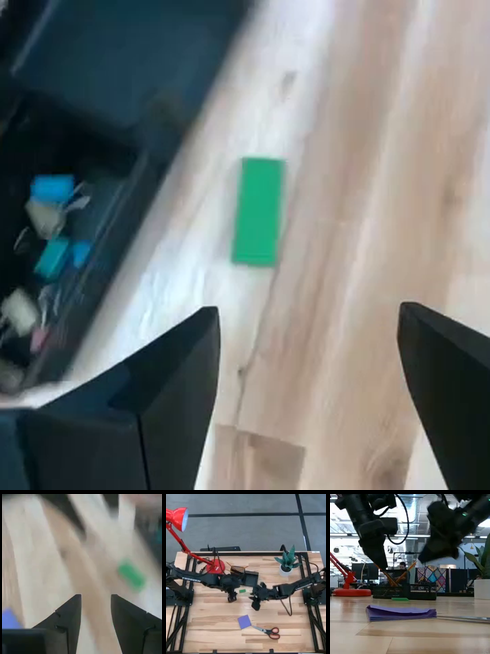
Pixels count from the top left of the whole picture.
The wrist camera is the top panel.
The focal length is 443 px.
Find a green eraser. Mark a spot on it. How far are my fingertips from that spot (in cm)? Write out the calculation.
Where the fingertips would meet: at (313, 326), depth ≈ 11.0 cm
Green eraser: at (258, 209), depth ≈ 19.5 cm
Forward = object depth - fingertip depth = 19.5 - 11.0 = 8.5 cm
Right of the fingertips ≈ -1.7 cm
Down from the fingertips ≈ -3.6 cm
Total distance = √(forward² + right² + down²) = √(8.5² + (-1.7)² + (-3.6)²) = 9.4 cm
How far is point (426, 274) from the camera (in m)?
0.197
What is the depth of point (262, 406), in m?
0.189
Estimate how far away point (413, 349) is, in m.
0.095
